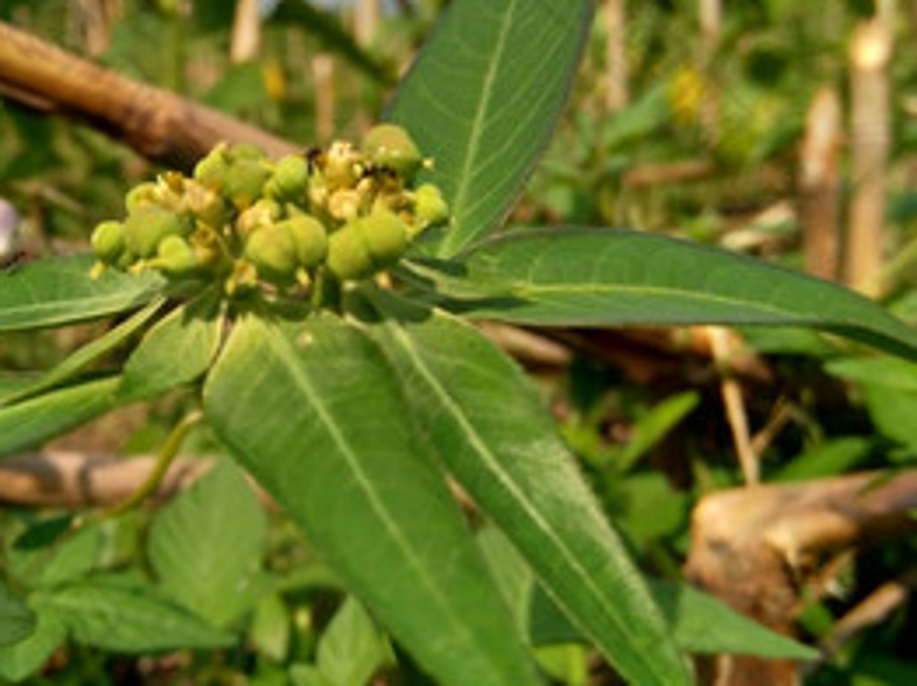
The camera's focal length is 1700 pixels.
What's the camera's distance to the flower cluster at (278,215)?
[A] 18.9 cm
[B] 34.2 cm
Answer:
A
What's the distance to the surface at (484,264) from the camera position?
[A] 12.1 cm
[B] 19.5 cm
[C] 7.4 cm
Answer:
B
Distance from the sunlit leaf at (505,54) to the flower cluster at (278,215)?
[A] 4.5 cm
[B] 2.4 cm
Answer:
A
